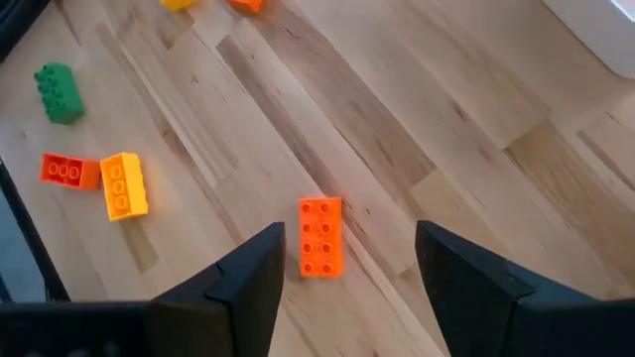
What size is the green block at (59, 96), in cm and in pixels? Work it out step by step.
Physical size ≈ 7.2 cm
Opposite edges: (48, 64), (70, 124)
Apparent size = √((70 - 48)² + (124 - 64)²) = 64 px
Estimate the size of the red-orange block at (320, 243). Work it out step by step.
Physical size ≈ 6.3 cm
Opposite edges: (320, 199), (321, 277)
Apparent size = √((321 - 320)² + (277 - 199)²) = 78 px
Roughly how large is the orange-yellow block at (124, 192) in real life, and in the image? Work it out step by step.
Physical size ≈ 6.6 cm
Opposite edges: (117, 154), (129, 217)
Apparent size = √((129 - 117)² + (217 - 154)²) = 64 px
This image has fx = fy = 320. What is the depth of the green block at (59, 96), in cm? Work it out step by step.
Depth = focal length × physical size / apparent size = 320 × 7.2 / 64 = 36.0 cm
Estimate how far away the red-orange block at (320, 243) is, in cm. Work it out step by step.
Depth = focal length × physical size / apparent size = 320 × 6.3 / 78 = 25.8 cm
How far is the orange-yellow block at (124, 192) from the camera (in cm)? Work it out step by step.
Depth = focal length × physical size / apparent size = 320 × 6.6 / 64 = 33.0 cm
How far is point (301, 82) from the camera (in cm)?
30.0
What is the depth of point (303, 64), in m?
0.30
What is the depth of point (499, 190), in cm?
24.7
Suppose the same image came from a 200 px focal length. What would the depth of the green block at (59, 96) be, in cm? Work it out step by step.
Depth = focal length × physical size / apparent size = 200 × 7.2 / 64 = 22.5 cm
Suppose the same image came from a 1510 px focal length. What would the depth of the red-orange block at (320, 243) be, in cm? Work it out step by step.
Depth = focal length × physical size / apparent size = 1510 × 6.3 / 78 = 122.0 cm
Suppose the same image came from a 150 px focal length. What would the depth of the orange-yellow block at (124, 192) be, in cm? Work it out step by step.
Depth = focal length × physical size / apparent size = 150 × 6.6 / 64 = 15.5 cm
